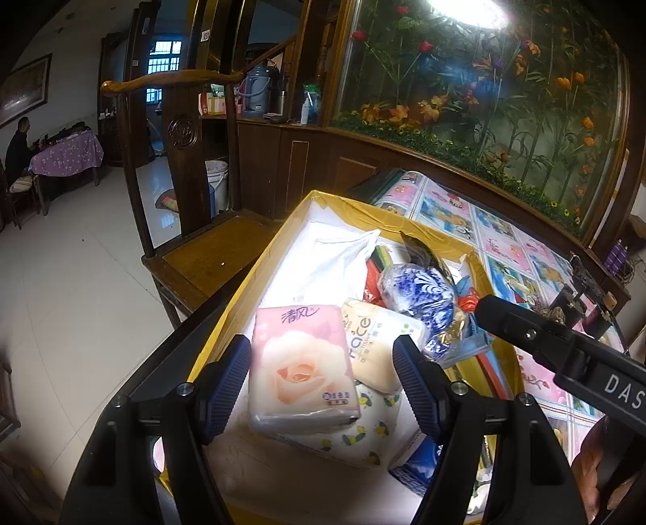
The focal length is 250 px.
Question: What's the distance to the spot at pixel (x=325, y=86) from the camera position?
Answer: 116.2 cm

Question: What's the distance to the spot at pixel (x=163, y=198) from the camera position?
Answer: 176.3 cm

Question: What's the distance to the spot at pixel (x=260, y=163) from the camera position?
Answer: 142.5 cm

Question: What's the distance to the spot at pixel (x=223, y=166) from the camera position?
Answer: 163.1 cm

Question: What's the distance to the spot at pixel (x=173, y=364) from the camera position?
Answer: 16.2 cm

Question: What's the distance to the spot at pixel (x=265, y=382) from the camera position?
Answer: 11.2 cm

